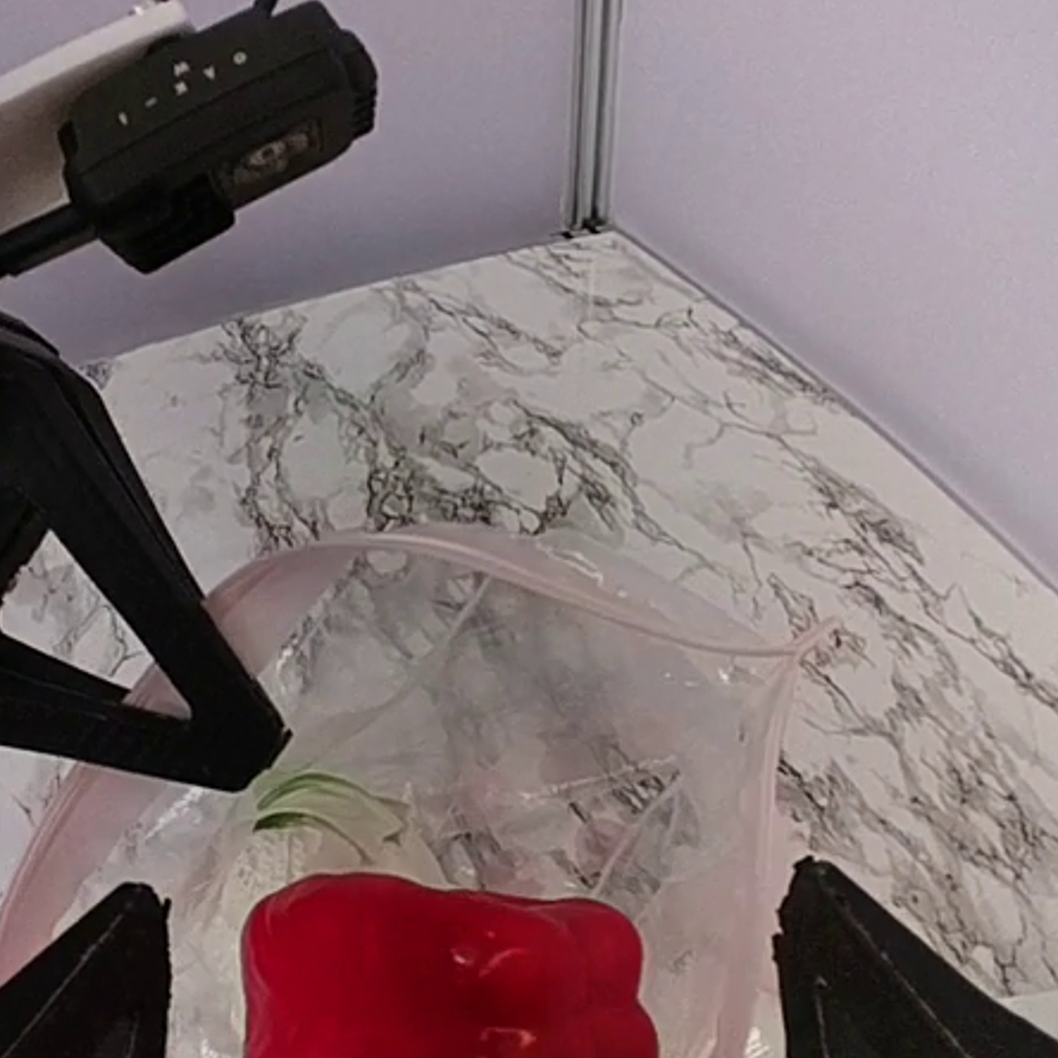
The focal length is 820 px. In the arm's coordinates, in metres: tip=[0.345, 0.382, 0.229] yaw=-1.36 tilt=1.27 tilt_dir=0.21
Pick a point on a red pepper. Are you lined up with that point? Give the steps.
Red pepper: at (391, 985)
Where the gripper would land, going straight down: (466, 996)
Gap right in the picture ≈ -0.012 m
Gap up in the picture ≈ 0.002 m
Picture right, in the arm's axes = (cos(yaw), sin(yaw)) = (cos(-1.36), sin(-1.36)) = (0.209, -0.978)
Picture up, in the arm's axes = (-sin(yaw), cos(yaw)) = (0.978, 0.209)
Move = gap right · picture right + gap up · picture up = -0.012 · (0.209, -0.978) + 0.002 · (0.978, 0.209) = (-0.001, 0.012) m
Target = tip + move = (0.345, 0.382) + (-0.001, 0.012) = (0.344, 0.394) m
Length of the move = √((-0.001)² + 0.012²) = 0.012 m
Lined up (within 0.02 m)? 0.012 < 0.02, so yes
